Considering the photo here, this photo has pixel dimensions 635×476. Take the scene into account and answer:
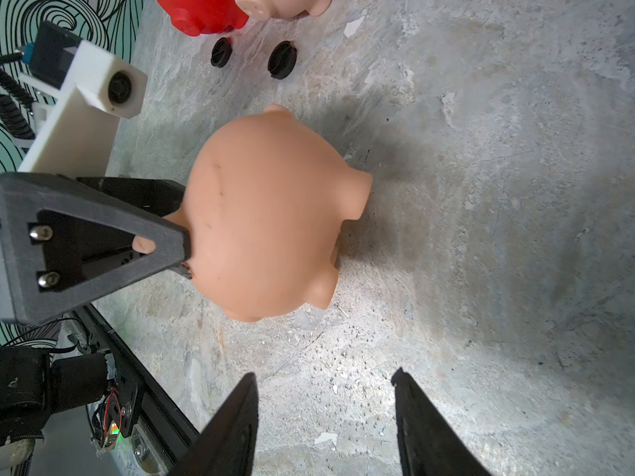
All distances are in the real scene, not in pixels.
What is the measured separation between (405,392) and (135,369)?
1.386ft

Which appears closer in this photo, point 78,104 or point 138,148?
point 78,104

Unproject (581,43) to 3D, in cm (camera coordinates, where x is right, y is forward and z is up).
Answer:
(14.9, 14.8, 10.3)

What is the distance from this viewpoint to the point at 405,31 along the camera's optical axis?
0.683ft

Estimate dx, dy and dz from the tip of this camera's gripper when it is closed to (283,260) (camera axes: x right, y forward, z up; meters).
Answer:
(-0.019, 0.039, 0.039)

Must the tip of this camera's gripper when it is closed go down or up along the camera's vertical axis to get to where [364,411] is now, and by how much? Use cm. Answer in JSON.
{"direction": "down", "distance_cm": 6.4}

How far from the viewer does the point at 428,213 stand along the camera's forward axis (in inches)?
7.20

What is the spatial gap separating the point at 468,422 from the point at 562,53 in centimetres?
20.8

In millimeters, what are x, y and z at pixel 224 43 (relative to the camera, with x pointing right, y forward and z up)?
(-118, 339, 231)

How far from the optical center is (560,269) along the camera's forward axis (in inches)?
5.61

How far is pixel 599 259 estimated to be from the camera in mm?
135

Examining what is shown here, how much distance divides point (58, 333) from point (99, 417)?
1.038 ft

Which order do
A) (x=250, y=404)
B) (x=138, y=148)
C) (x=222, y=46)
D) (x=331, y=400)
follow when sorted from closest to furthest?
(x=250, y=404) < (x=331, y=400) < (x=222, y=46) < (x=138, y=148)

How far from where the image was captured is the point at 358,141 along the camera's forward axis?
219 mm

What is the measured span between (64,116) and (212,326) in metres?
0.210

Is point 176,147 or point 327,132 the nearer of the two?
point 327,132

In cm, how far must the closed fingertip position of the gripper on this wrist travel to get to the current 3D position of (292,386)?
14.6

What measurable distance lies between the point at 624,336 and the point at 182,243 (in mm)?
219

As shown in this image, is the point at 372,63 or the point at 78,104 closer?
the point at 78,104

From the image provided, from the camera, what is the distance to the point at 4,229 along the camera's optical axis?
119mm

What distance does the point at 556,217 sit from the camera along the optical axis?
146 mm

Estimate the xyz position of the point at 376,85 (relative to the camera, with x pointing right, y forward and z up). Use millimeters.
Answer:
(48, 217, 116)

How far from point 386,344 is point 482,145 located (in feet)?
0.453

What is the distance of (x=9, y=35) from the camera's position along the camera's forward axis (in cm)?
47.0

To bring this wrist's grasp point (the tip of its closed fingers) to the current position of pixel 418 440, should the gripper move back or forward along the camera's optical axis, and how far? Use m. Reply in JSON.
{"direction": "back", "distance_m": 0.024}

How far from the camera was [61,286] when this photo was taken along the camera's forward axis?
0.133 metres

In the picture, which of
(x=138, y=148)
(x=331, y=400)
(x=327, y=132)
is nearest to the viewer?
(x=331, y=400)
